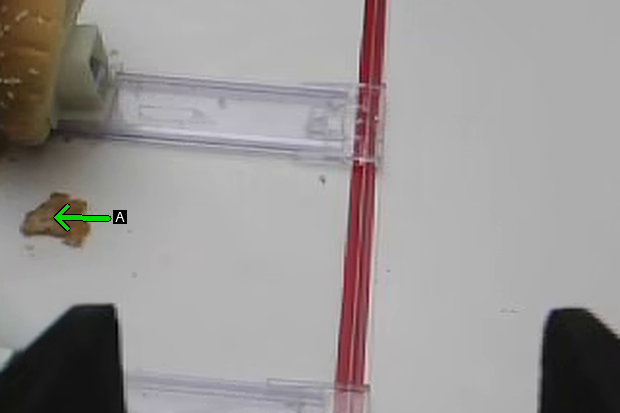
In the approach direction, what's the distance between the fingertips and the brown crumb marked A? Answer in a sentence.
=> Measured along the approach axis, the fingertips are short of the brown crumb marked A by 0.228 metres.
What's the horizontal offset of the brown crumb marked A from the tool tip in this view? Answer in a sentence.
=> To line the gripper up with the brown crumb marked A, it needs to move 0.107 metres left.
